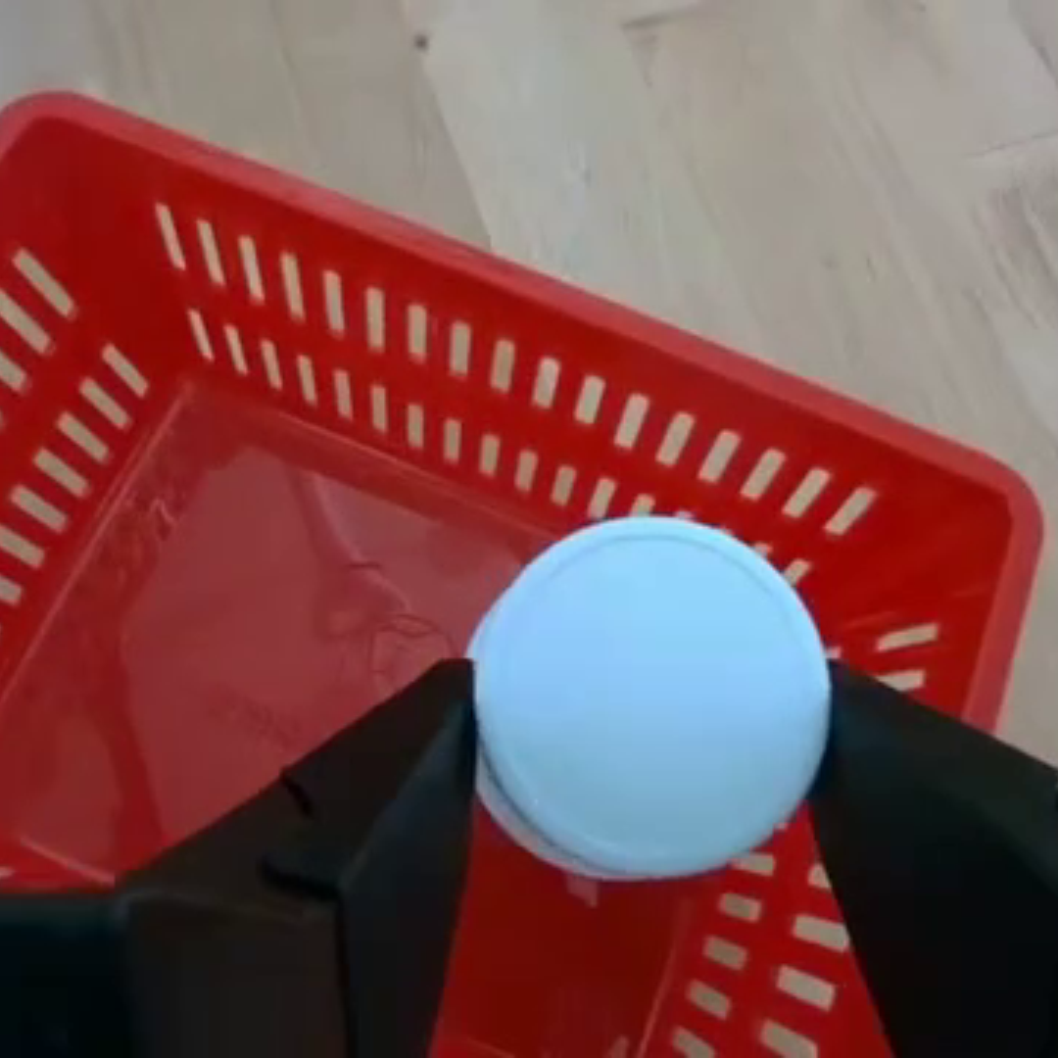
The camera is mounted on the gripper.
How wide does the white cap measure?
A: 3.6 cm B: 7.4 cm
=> A
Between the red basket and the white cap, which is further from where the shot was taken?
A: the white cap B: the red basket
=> B
